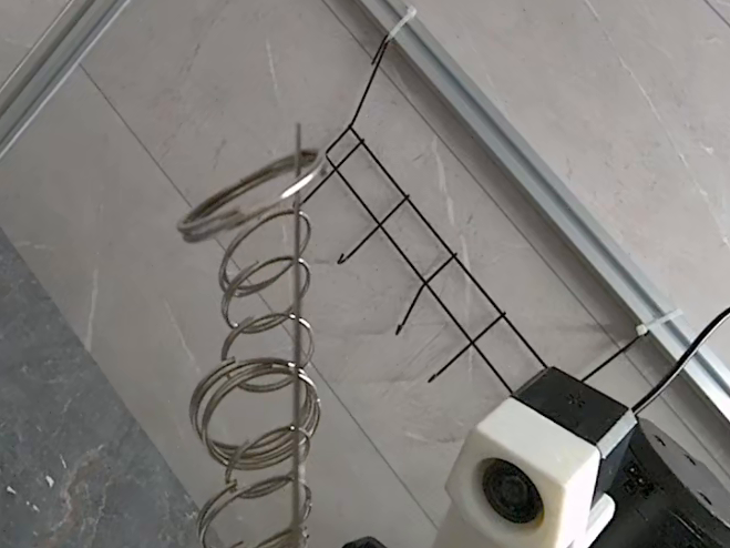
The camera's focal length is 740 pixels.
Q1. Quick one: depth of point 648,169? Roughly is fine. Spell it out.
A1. seven hundred fifty-nine millimetres

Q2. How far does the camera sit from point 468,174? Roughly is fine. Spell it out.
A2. seven hundred ninety-one millimetres

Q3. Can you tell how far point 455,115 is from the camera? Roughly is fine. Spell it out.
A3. seven hundred ninety-six millimetres

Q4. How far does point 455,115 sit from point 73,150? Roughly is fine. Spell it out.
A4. four hundred fifty-six millimetres

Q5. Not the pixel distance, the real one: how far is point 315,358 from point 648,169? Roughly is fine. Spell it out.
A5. three hundred seventy-nine millimetres

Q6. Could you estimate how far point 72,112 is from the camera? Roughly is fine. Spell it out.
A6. eight hundred ninety-one millimetres

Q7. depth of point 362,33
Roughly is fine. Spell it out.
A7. eight hundred nineteen millimetres

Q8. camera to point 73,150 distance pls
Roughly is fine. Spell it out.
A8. eight hundred eighty-nine millimetres

